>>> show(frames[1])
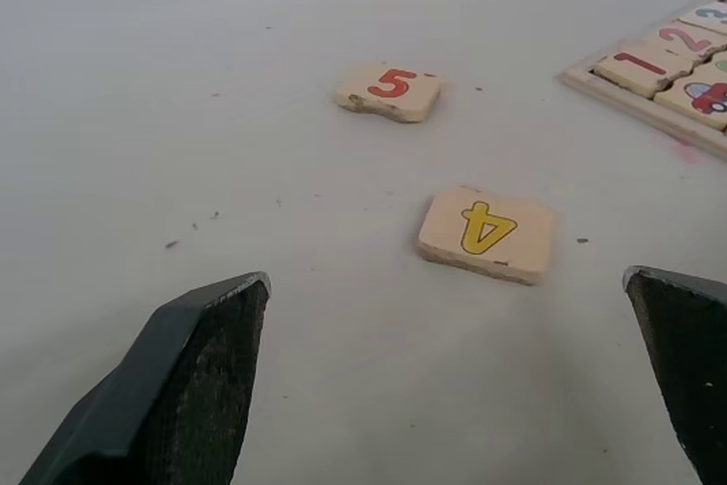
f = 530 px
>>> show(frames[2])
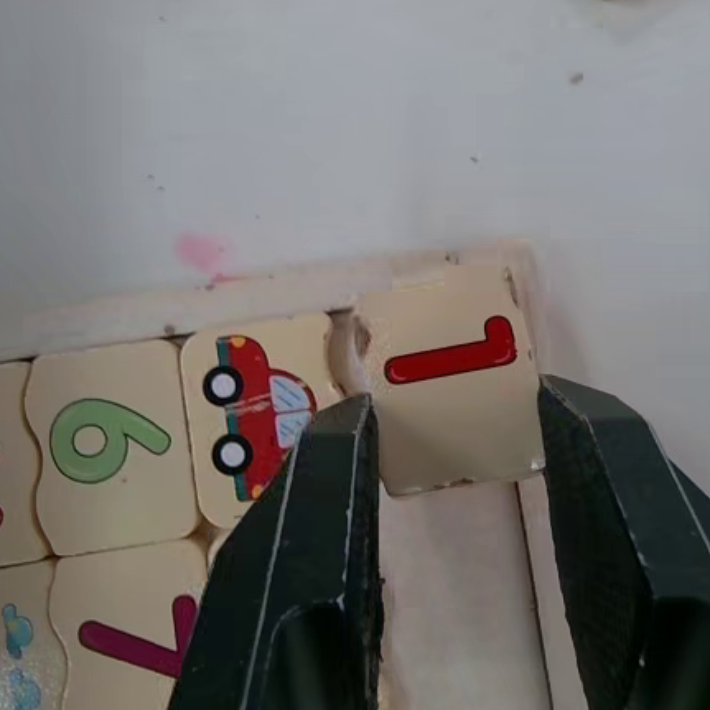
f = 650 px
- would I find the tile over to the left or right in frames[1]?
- Right
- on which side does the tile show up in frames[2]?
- Left
